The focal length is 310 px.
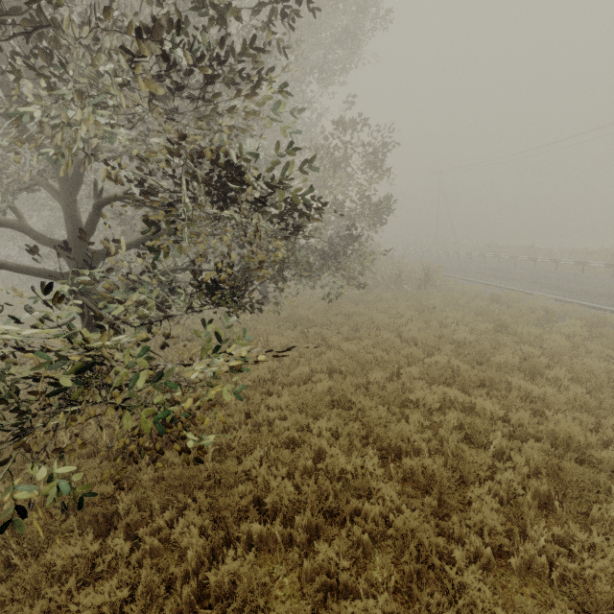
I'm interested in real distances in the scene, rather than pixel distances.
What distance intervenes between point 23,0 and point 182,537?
879 centimetres

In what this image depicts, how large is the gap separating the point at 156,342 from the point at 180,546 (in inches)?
341

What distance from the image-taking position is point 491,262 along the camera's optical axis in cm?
3109

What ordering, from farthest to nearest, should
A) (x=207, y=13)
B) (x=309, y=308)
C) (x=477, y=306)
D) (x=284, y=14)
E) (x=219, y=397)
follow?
(x=309, y=308) → (x=477, y=306) → (x=219, y=397) → (x=284, y=14) → (x=207, y=13)

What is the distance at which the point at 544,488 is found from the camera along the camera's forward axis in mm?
4586

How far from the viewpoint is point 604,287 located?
16.2 m

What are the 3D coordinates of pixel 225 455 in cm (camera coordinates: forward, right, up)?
(598, -158, -289)

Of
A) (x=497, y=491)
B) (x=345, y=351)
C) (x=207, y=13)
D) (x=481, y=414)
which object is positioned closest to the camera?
(x=207, y=13)

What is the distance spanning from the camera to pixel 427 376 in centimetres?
779

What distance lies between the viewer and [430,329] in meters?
11.6

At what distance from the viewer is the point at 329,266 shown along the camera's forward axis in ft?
44.9

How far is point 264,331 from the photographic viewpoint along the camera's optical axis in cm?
1195

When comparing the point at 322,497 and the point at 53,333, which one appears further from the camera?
the point at 53,333

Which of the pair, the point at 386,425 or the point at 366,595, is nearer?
the point at 366,595

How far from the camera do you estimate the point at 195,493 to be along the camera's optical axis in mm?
4754

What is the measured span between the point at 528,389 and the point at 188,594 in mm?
7459

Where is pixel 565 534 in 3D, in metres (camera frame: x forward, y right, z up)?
(4.04, 3.40, -3.00)

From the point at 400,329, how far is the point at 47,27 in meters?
10.9

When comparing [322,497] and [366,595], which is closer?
[366,595]

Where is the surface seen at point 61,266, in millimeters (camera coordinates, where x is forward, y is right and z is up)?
(17578, -14035, 2335)

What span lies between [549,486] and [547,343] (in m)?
5.96

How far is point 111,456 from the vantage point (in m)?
5.73
